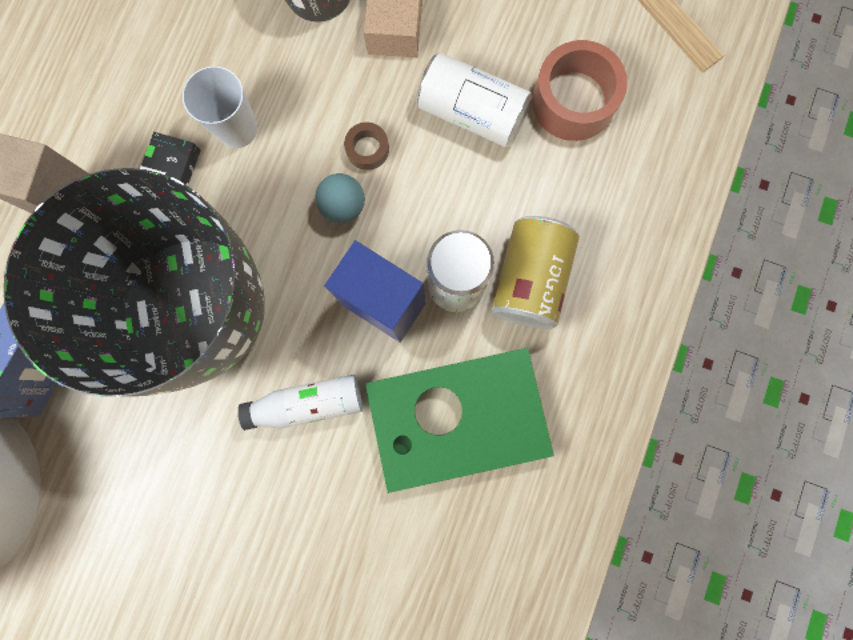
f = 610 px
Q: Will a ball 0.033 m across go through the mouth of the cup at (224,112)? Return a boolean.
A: True
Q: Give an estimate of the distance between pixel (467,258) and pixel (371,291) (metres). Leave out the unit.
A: 0.099
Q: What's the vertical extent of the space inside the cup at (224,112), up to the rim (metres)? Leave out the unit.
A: 0.082
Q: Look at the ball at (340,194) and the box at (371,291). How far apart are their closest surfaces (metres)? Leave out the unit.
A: 0.054
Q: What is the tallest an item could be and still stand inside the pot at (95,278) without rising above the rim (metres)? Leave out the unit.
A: 0.172
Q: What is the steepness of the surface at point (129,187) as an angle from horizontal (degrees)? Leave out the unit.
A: 88
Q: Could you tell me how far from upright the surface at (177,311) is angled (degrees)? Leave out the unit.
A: 90
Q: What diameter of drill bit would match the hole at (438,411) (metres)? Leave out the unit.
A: 0.053
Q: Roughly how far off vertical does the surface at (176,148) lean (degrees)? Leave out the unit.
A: 90
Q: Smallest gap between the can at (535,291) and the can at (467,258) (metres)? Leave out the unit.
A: 0.012
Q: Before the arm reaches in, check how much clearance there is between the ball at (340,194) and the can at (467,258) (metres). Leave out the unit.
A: 0.104
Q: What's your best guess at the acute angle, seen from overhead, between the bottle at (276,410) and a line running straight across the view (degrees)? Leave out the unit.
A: 12
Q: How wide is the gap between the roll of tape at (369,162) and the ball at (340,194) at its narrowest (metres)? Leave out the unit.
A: 0.023
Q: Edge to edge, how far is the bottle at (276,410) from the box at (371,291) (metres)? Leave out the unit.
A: 0.058
